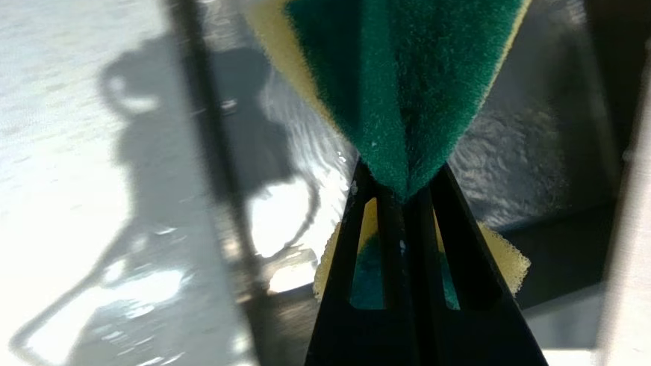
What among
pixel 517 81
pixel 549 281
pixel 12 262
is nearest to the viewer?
pixel 12 262

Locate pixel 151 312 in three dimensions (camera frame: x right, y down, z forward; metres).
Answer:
(-0.110, 0.082, 0.318)

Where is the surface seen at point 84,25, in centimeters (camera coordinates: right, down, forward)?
(-15.3, -10.1, 32.1)

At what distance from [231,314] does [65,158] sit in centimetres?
14.3

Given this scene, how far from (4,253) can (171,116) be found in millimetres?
128

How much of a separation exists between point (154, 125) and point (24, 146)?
0.251 ft

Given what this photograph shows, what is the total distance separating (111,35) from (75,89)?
0.136 feet

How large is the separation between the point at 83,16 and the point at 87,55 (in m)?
0.026

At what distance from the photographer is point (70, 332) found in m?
0.310

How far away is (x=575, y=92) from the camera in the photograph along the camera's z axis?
2.036ft

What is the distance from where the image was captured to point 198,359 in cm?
32.1

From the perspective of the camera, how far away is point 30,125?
31.2 cm

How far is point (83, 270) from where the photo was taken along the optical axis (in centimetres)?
31.3

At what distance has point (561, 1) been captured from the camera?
24.32 inches

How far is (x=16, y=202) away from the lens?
30.9cm

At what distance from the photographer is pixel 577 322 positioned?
0.361 m

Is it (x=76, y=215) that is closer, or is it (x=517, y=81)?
(x=76, y=215)

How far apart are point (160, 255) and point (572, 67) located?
56.7 centimetres

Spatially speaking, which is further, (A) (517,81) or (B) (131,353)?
(A) (517,81)

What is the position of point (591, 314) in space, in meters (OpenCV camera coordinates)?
(0.206, 0.102, 0.364)

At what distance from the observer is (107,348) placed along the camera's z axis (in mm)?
313

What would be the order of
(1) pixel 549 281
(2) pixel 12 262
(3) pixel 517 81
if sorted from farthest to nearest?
(3) pixel 517 81 > (1) pixel 549 281 > (2) pixel 12 262

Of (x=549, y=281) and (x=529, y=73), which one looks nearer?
(x=549, y=281)
